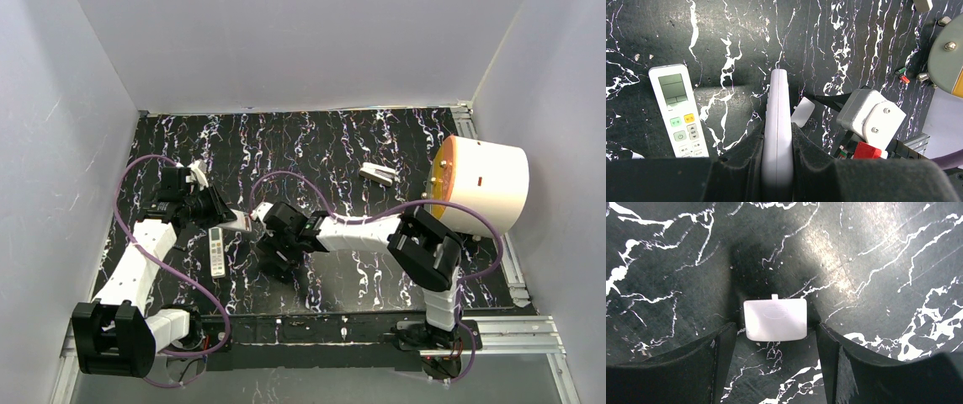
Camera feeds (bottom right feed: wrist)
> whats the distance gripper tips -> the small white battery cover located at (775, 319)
The fingertips are 8mm from the small white battery cover located at (775, 319).
